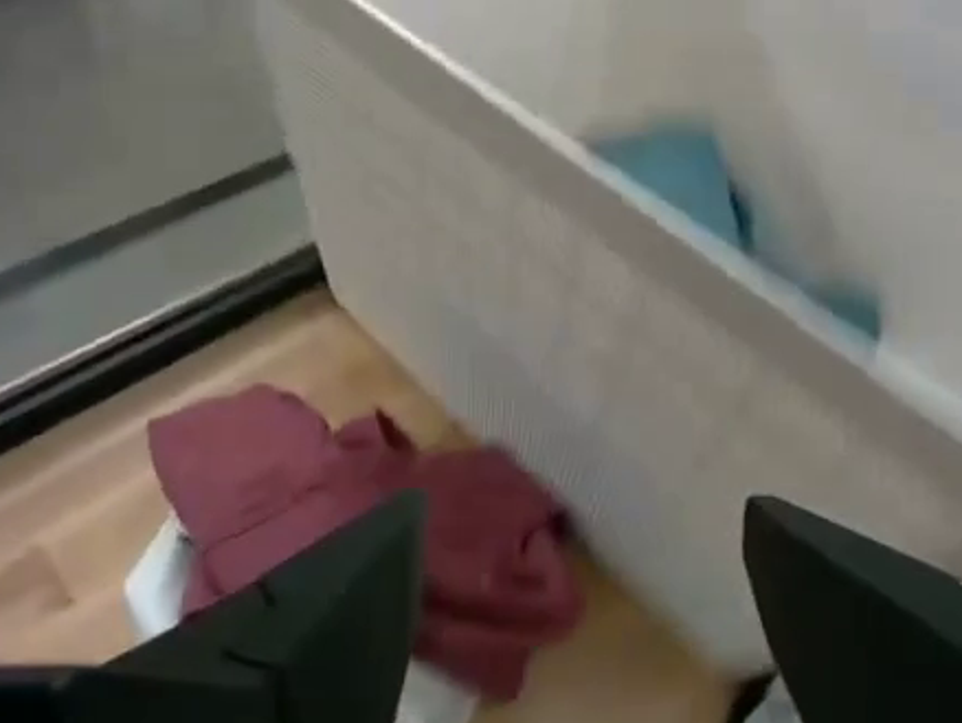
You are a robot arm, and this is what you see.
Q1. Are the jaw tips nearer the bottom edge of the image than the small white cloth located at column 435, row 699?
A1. No.

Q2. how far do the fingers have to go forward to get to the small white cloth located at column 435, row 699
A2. 5.3 inches.

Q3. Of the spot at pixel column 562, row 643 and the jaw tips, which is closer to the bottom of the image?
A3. The spot at pixel column 562, row 643.

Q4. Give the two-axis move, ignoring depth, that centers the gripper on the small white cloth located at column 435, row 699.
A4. 1.8 inches to the left and 6.3 inches down.

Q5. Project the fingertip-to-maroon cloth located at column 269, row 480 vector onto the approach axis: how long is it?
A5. 7.7 inches.

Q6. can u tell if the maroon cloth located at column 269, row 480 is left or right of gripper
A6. Left.

